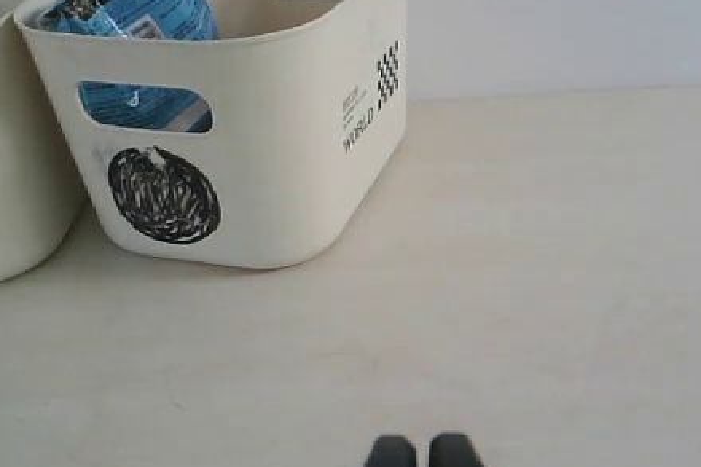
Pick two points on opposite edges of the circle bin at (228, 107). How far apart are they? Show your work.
Real span ~ 24.0 cm
Edge pixels: (50, 99), (405, 99)
Span in pixels = 405 - 50 = 355 px
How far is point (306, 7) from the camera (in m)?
0.608
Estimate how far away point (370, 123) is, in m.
0.514
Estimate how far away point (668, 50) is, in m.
0.654
